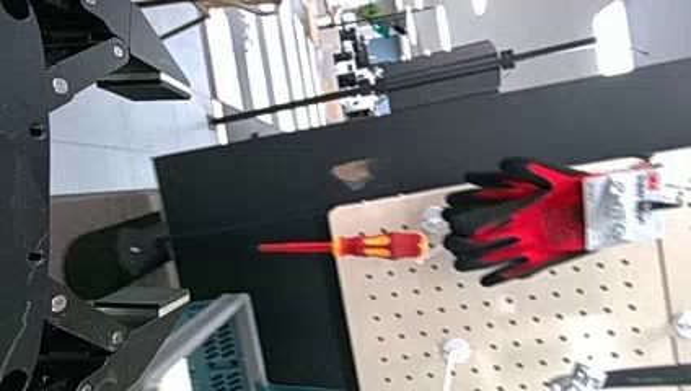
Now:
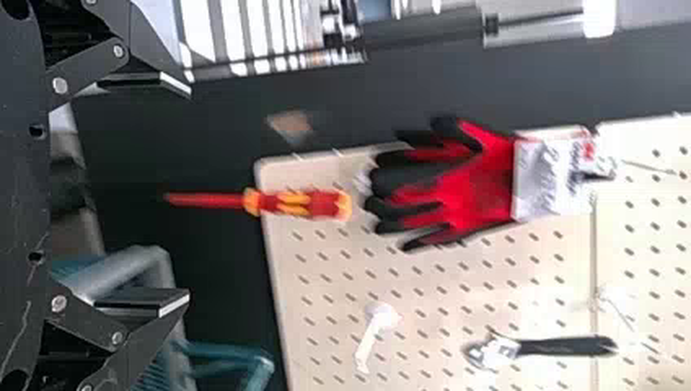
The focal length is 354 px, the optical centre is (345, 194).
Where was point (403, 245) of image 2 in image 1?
[481, 279]
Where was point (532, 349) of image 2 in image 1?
[623, 381]
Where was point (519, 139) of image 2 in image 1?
[586, 175]
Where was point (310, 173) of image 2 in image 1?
[380, 217]
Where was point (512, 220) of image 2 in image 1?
[585, 251]
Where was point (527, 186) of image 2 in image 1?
[597, 218]
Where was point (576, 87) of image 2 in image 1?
[621, 120]
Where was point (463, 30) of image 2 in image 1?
[481, 67]
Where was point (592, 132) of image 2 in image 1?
[648, 163]
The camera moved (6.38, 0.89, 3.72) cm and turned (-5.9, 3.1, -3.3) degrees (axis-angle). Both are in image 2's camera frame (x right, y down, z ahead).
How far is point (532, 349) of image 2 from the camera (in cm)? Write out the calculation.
Same point in image 1: (623, 381)
Lens distortion: small
With the camera's turn undone = (623, 381) rotated by (5.9, -3.1, 3.3) degrees = (572, 344)
Disparity in x = 572 - 532 = 40 px
Pixels from centre = 572 - 345 = 227 px
Depth = (focal length * move right - pixels from centre * move ahead) / disparity = (354 * 6.38 - 227 * 3.72) / 40 = (2258.52 - 844.44) / 40 = 1414.08 / 40 = 35.4 cm
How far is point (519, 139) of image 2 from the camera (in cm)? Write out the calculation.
Same point in image 1: (586, 175)
Lens distortion: small
With the camera's turn undone = (586, 175) rotated by (5.9, -3.1, 3.3) degrees = (563, 153)
Disparity in x = 563 - 519 = 44 px
Pixels from centre = 563 - 345 = 218 px
Depth = (focal length * move right - pixels from centre * move ahead) / disparity = (354 * 6.38 - 218 * 3.72) / 44 = (2258.52 - 810.96) / 44 = 1447.56 / 44 = 32.9 cm
